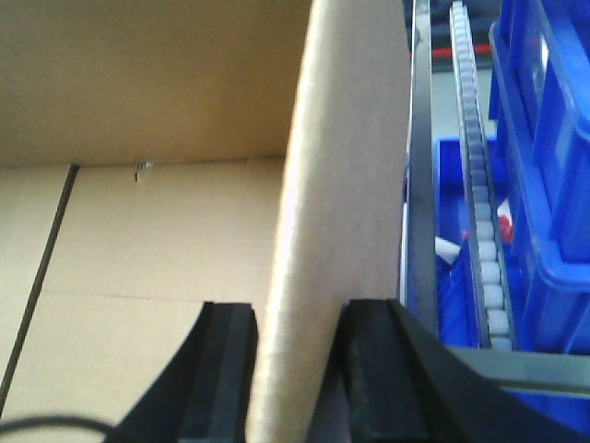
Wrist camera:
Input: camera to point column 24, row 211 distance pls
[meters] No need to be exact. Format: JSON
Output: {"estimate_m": 0.41}
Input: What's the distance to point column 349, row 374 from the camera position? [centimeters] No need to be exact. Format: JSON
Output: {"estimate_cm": 9}
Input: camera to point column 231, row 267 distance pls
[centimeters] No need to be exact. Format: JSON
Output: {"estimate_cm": 33}
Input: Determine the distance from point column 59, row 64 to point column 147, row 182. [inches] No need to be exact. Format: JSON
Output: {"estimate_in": 5}
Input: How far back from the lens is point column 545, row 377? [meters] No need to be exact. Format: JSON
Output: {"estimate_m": 0.42}
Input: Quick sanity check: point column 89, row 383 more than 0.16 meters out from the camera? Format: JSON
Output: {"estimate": true}
